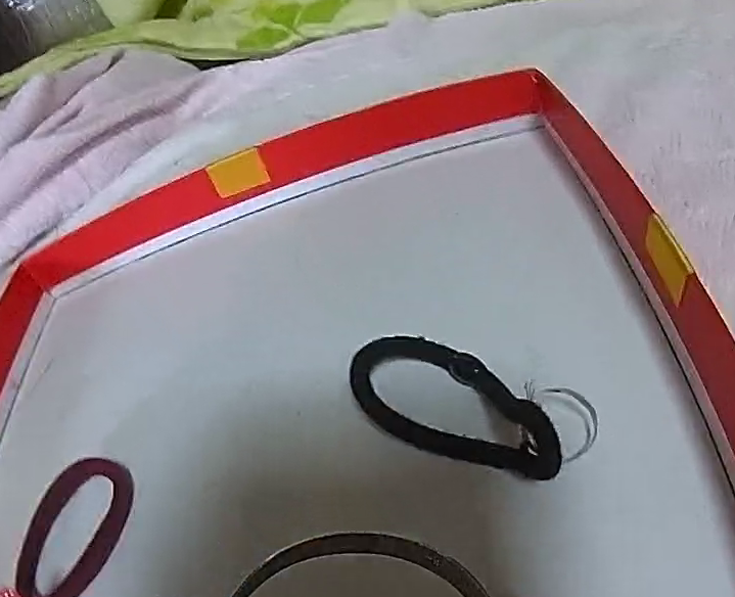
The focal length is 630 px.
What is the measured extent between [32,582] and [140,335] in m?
0.11

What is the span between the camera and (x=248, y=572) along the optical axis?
148 mm

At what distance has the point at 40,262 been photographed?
11.44 inches

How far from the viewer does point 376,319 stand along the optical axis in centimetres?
20.2

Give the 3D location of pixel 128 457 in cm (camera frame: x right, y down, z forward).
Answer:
(-8.0, 5.1, 19.4)

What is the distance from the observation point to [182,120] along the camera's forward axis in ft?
1.55

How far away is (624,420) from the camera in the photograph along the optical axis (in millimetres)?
149

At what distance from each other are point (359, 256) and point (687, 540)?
5.82 inches

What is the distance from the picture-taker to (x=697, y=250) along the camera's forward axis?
190 mm

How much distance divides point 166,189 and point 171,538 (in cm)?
17.0

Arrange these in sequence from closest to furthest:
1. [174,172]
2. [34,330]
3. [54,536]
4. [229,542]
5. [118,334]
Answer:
1. [229,542]
2. [54,536]
3. [118,334]
4. [34,330]
5. [174,172]

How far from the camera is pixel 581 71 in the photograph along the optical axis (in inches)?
12.42

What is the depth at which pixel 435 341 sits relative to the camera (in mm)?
178

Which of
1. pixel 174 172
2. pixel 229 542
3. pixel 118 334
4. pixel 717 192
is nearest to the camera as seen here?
pixel 229 542

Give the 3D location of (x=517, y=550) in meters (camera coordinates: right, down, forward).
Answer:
(0.035, 0.056, 0.132)

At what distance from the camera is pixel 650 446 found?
0.464 feet

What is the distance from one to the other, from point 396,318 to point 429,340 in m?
0.02

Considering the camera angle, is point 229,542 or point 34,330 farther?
point 34,330

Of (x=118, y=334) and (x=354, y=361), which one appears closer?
(x=354, y=361)

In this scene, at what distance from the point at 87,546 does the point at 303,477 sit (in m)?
0.07

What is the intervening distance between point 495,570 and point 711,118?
0.763 ft

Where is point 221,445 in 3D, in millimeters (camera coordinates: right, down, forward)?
(-45, 44, 184)

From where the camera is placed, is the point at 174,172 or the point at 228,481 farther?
the point at 174,172
